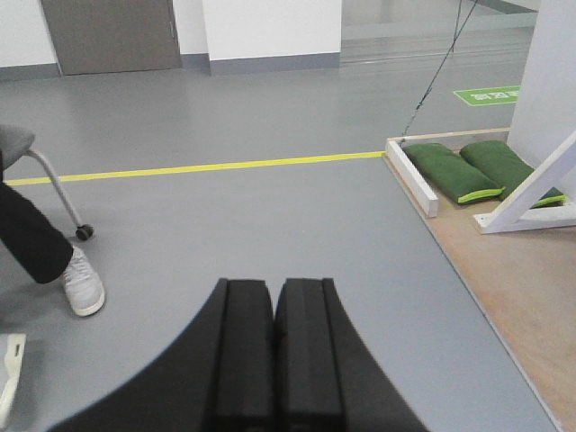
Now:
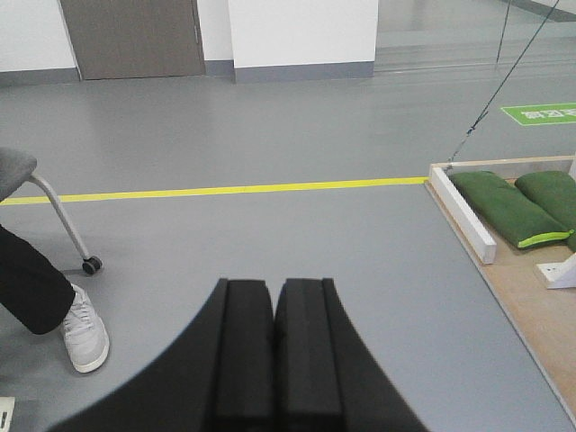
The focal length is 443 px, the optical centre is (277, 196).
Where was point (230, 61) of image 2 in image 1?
[206, 54]
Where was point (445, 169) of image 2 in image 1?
[400, 142]
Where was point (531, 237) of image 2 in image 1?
[469, 193]
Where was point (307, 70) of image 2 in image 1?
[278, 62]
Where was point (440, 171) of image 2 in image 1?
[395, 144]
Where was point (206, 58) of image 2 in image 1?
[182, 52]
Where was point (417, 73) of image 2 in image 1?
[380, 63]
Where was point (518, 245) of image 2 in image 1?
[458, 200]
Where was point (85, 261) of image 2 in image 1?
[78, 228]
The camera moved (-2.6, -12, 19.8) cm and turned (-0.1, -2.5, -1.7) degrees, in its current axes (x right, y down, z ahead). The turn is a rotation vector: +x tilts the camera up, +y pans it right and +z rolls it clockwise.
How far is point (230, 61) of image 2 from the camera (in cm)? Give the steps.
Match in image 1: (206, 54)
Lens distortion: small
Corrected for the turn = (206, 54) rotated by (0.1, 2.5, 1.7) degrees = (230, 52)
Disparity in y = 52 - 61 = -9 px, too small to triangulate
Depth ~ 321.6 cm
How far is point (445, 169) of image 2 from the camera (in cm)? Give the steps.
Match in image 1: (400, 142)
Lens distortion: small
Corrected for the turn = (400, 142) rotated by (0.1, 2.5, 1.7) degrees = (423, 145)
Disparity in y = 145 - 169 = -24 px
Pixels from centre = 145 - 196 = -51 px
Depth = (focal length * move down - pixels from centre * move ahead) / disparity = (443 * (-12) - (-51) * 19.8) / (-24) = (-5316 - (-1009.8)) / (-24) = -4306.2 / (-24) = 179.4 cm
